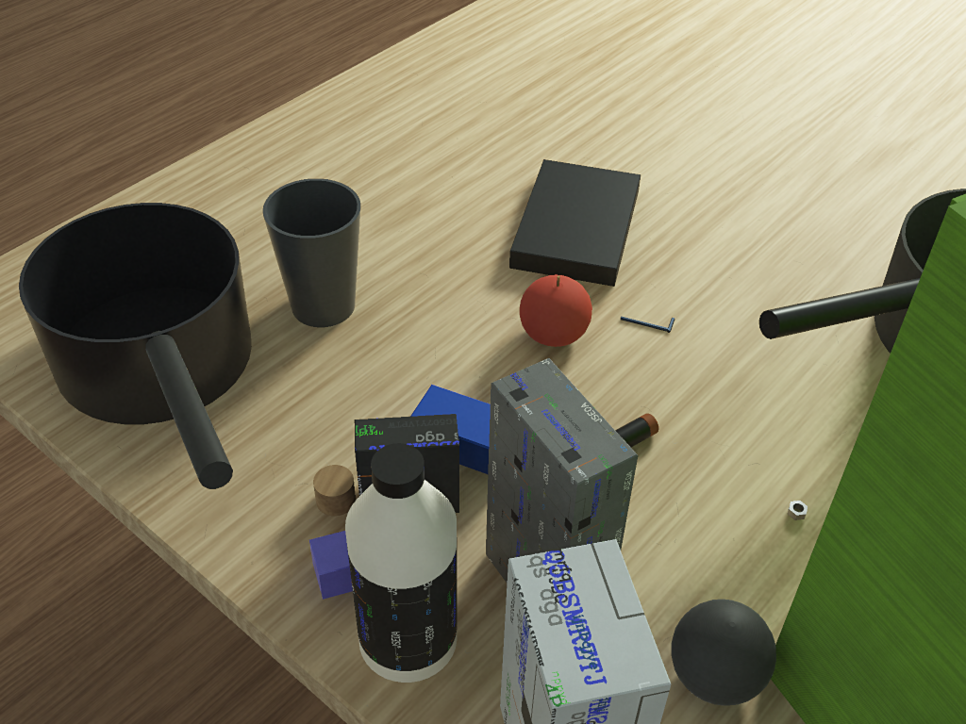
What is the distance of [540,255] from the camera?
1.009 m

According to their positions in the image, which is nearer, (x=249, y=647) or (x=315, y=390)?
(x=315, y=390)

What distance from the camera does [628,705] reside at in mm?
556

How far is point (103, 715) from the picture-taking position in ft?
5.022

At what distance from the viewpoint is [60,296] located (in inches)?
36.71

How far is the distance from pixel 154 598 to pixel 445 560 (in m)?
1.139

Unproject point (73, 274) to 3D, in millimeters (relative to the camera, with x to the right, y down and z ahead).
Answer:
(-348, -74, 938)

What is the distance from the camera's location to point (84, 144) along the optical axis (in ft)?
8.167

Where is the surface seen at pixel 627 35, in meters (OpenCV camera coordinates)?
(0.175, -0.396, 1.337)

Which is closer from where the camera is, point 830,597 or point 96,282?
point 830,597

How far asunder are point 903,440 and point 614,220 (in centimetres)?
54.3

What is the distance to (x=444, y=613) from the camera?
2.278 feet

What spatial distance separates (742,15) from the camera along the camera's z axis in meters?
1.377

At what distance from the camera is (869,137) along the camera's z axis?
1.192 m

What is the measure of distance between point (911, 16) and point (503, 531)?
0.985 metres

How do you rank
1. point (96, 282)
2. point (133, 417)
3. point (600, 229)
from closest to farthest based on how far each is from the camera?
1. point (133, 417)
2. point (96, 282)
3. point (600, 229)

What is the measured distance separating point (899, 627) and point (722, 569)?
0.213 metres

